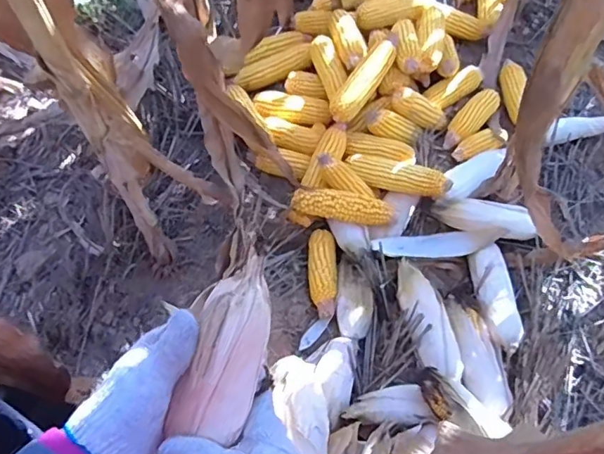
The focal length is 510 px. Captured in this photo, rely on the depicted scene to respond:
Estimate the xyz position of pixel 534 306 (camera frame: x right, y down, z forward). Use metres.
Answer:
(0.404, 0.138, 0.852)

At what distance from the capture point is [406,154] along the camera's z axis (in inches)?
39.19

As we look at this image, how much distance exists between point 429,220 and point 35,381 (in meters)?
0.69

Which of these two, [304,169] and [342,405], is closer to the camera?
[342,405]

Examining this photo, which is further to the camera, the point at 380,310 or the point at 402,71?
the point at 402,71

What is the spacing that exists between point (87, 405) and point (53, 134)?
816mm

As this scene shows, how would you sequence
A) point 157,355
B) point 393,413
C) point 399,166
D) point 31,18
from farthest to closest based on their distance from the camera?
point 399,166
point 393,413
point 31,18
point 157,355

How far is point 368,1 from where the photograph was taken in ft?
3.77

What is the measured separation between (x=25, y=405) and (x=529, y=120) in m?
0.66

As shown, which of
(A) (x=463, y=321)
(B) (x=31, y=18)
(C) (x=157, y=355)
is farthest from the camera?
(A) (x=463, y=321)

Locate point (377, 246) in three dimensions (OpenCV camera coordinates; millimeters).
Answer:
(136, 36, 906)

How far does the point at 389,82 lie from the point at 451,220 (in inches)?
12.62

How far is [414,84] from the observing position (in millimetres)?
1118

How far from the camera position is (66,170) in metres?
0.98

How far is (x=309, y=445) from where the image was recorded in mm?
681

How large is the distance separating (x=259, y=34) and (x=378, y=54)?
395mm

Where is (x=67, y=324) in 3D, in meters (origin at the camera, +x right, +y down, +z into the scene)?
(-0.389, 0.164, 0.858)

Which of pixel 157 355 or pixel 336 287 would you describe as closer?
pixel 157 355

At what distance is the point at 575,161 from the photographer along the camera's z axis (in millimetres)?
970

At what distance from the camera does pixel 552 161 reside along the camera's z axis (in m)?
0.97

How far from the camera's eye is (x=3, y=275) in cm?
86.6

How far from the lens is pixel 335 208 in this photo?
0.90m

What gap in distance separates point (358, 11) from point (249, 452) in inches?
40.23
